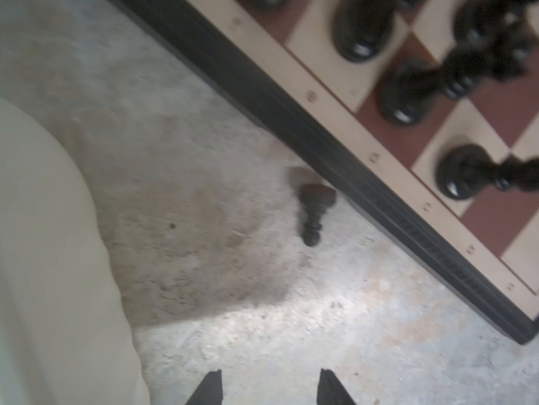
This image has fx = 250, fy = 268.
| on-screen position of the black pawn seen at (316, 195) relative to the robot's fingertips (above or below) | Above |
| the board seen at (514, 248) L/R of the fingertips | Right |
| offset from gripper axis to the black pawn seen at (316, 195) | Right: 0.021 m; up: 0.055 m |
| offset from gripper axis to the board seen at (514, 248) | Right: 0.113 m; up: 0.033 m |
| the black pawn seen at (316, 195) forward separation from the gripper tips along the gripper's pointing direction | 0.044 m |
